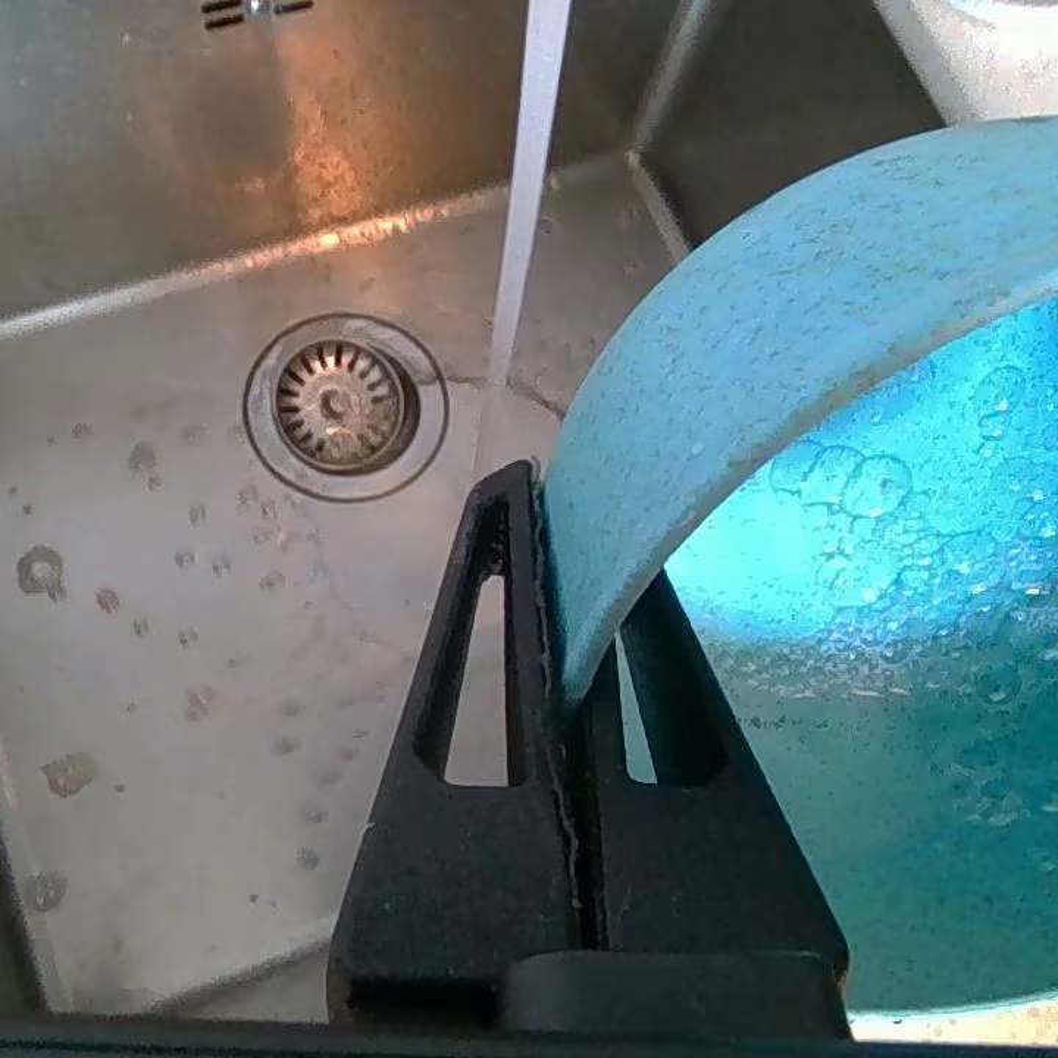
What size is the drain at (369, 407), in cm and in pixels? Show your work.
Actual size ≈ 11.4 cm
Edges: (246, 407), (445, 407)
Size in pixels = 445 − 246 = 199 px
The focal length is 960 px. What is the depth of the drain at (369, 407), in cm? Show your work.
Depth = focal length × actual size ÷ size in pixels = 960 × 11.4 ÷ 199 = 55.0 cm
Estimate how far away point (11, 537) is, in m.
0.509
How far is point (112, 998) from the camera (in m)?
0.455
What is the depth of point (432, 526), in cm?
53.7
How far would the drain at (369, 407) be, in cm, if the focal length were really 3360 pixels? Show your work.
Depth = focal length × actual size ÷ size in pixels = 3360 × 11.4 ÷ 199 = 192.5 cm
